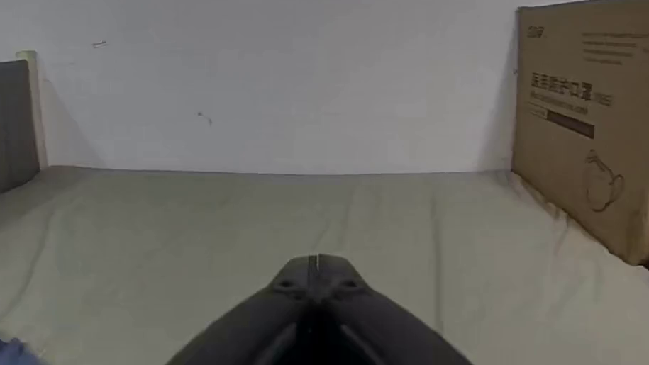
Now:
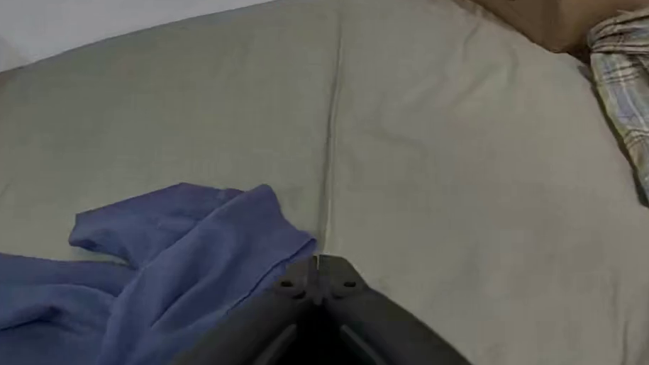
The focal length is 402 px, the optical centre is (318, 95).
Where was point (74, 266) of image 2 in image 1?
out of view
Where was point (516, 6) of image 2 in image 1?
[599, 218]
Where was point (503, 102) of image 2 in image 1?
[591, 317]
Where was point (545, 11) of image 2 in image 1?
[628, 227]
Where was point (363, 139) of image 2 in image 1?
[471, 345]
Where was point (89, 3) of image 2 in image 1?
[181, 131]
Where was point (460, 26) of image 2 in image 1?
[547, 233]
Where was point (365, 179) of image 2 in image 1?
out of view
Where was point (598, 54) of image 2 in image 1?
out of view
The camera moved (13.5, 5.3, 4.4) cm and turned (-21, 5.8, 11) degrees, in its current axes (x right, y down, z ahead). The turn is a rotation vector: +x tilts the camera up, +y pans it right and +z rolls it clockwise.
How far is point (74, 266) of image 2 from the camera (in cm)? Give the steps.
Same point in image 1: out of view, so can't triangulate
Depth ≈ 34.8 cm
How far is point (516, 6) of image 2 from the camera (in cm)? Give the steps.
Same point in image 1: (599, 218)
Lens distortion: too large to triangulate
Depth ≈ 71.6 cm
